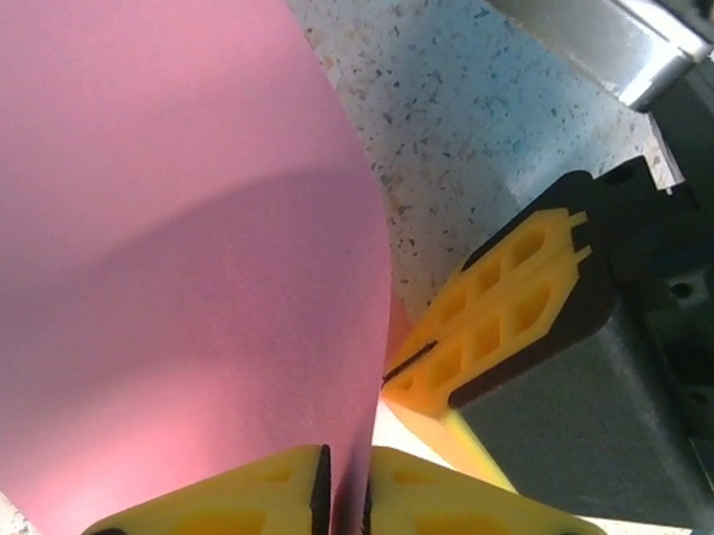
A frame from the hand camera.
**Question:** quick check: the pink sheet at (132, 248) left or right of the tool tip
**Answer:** left

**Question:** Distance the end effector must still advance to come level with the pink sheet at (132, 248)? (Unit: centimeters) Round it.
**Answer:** approx. 4 cm

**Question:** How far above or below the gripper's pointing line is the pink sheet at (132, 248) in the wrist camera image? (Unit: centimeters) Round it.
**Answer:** up by 2 cm

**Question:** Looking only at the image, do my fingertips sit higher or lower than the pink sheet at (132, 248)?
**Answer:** lower

